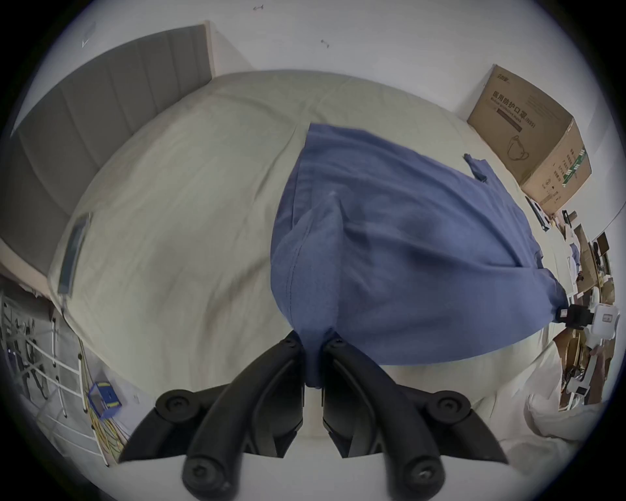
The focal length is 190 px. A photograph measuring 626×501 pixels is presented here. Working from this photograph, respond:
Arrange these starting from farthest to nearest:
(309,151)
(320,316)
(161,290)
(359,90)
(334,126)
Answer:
(359,90) > (334,126) > (309,151) > (161,290) > (320,316)

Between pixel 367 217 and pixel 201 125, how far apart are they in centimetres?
39.7

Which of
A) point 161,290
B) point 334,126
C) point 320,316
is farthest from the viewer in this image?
point 334,126

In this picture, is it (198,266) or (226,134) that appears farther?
(226,134)

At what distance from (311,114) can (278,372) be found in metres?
0.432

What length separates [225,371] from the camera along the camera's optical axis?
125mm

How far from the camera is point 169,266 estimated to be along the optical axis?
0.519ft

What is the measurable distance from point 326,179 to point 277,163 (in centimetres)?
7.8

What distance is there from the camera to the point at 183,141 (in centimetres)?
26.4

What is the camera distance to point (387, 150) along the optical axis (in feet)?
0.881

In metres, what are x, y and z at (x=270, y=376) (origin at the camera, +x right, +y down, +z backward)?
(-0.018, 0.051, -0.063)

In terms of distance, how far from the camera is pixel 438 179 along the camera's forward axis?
9.86 inches

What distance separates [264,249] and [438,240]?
0.656 feet

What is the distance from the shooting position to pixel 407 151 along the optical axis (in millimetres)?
278

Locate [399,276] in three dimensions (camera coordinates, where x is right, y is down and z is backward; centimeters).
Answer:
(8.5, 2.5, -16.8)

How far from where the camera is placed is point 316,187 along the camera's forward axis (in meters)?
0.213

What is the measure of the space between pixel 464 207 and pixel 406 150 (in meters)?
0.145

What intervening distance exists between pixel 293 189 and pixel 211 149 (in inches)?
6.93

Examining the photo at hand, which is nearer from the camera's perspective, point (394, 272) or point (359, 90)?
point (394, 272)

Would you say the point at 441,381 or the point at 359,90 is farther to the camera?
the point at 359,90

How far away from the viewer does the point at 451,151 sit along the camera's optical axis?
35.2cm

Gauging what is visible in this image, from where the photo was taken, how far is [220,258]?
16.9 cm

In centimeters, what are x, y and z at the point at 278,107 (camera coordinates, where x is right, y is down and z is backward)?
(-8.1, -32.9, -33.8)
